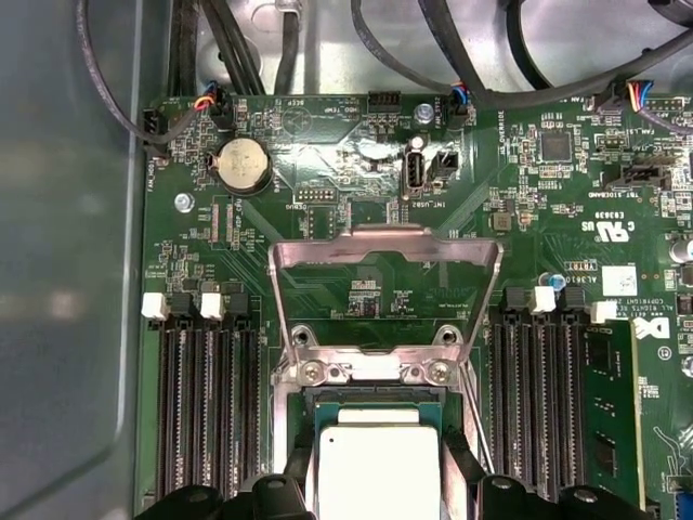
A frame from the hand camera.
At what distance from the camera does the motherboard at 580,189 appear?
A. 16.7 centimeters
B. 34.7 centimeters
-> A.
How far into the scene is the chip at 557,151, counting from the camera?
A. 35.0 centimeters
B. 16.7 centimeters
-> B.
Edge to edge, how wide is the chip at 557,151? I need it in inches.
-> 0.5 inches
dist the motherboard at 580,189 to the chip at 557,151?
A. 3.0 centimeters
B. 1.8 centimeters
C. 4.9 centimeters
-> B.
